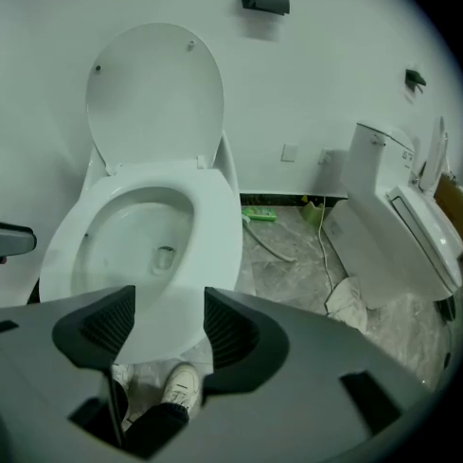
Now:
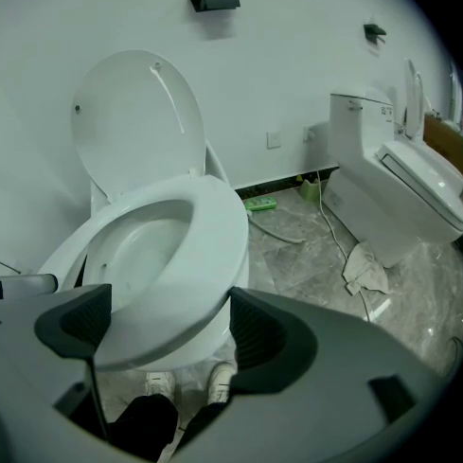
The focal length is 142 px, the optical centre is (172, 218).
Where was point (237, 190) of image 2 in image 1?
[241, 195]
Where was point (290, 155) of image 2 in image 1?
[301, 173]
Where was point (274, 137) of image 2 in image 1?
[290, 151]
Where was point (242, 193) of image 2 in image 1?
[245, 199]
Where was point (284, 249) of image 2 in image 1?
[274, 264]
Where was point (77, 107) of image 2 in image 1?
[98, 67]
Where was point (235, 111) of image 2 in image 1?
[258, 114]
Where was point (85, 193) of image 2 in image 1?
[86, 159]
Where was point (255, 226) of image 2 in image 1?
[250, 234]
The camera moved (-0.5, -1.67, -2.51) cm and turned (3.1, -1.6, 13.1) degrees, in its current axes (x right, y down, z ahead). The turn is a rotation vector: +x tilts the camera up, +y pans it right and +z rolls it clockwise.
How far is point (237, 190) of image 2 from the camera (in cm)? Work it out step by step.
Match in image 1: (241, 195)
Lens distortion: small
With the camera's turn undone = (241, 195) rotated by (-3.1, 1.6, -13.1) degrees = (239, 187)
Parallax in y = 187 − 190 = -3 px, too small to triangulate
Depth by eye ≈ 83.0 cm
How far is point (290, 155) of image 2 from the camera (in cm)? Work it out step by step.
Match in image 1: (301, 173)
Lens distortion: too large to triangulate
Depth by eye ≈ 65.5 cm
